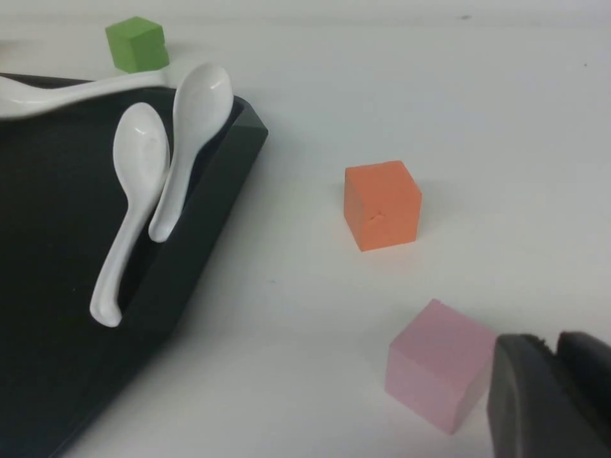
Is it the pink cube or point (590, 23) that's closer to the camera?
Answer:
The pink cube
Next: point (351, 418) or point (529, 197), which is closer to the camera?
Answer:
Point (351, 418)
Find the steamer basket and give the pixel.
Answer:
No steamer basket in this image
How far from the camera would you say the orange cube is?
Answer:
Around 300 millimetres
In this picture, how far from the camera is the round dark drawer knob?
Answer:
No round dark drawer knob in view
